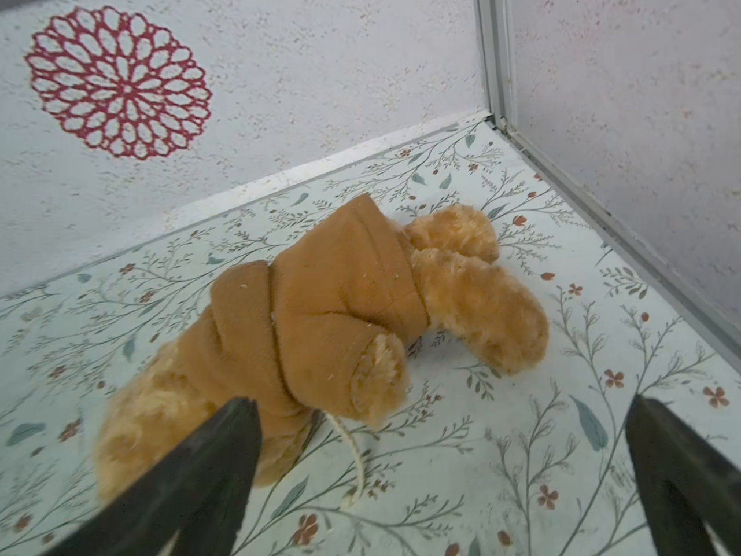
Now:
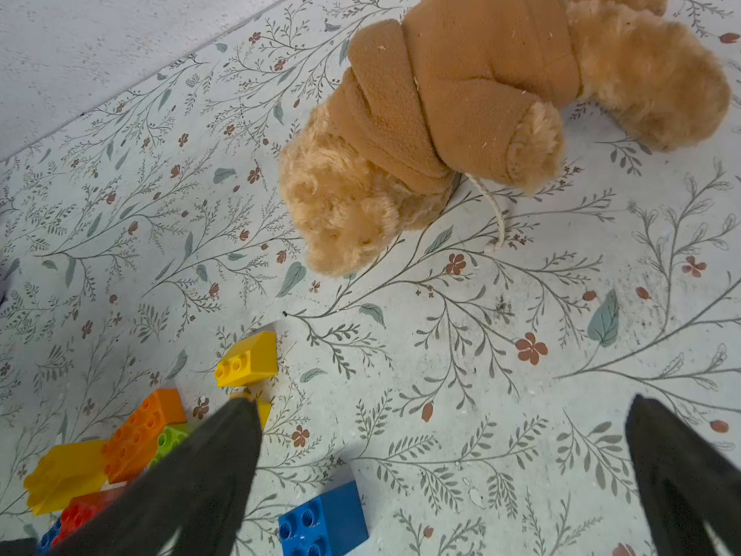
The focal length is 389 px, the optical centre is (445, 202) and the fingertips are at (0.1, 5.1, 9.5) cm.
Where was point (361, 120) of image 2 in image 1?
[209, 356]
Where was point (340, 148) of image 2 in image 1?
[180, 388]
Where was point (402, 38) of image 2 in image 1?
[266, 277]
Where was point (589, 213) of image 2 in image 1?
[449, 446]
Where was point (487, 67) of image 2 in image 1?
[341, 303]
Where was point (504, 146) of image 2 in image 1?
[348, 377]
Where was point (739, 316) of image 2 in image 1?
[594, 551]
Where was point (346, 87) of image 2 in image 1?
[201, 323]
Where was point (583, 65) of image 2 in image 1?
[427, 300]
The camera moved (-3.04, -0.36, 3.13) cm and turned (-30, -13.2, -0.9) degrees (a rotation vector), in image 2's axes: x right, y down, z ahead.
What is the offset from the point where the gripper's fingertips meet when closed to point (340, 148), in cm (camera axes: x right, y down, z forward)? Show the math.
Same point in image 1: (180, 388)
Lens distortion: small, but non-square pixels can throw off triangulation
Depth by eye ≈ 23.9 cm
Right of the camera ≈ -6.4 cm
Down from the camera ≈ -3.1 cm
Offset = (right, down, depth) - fingertips = (-6.4, -3.1, 23.9) - (0.1, 5.1, 9.5) = (-6.5, -8.2, 14.4) cm
Is that point where the fingertips would close? no
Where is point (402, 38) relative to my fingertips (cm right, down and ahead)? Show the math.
Same point in image 1: (266, 277)
Lens distortion: small
With the camera's turn undone = (266, 277) rotated by (30, 13.2, 0.9) degrees = (363, 67)
Parallax in x = 363 - 402 = -39 px
Pixels from centre = 363 - 445 = -82 px
Depth = (focal length * move right - pixels from centre * move ahead) / parallax = (389 * (-3.04) - (-82) * 3.13) / (-39) = (-1182.56 - (-256.66)) / (-39) = -925.9 / (-39) = 23.7 cm
Right of the camera ≈ -2.6 cm
Down from the camera ≈ -9.3 cm
Offset = (right, down, depth) - fingertips = (-2.6, -9.3, 23.7) - (0.1, 5.1, 9.5) = (-2.7, -14.4, 14.2) cm
Is that point where the fingertips would close? no
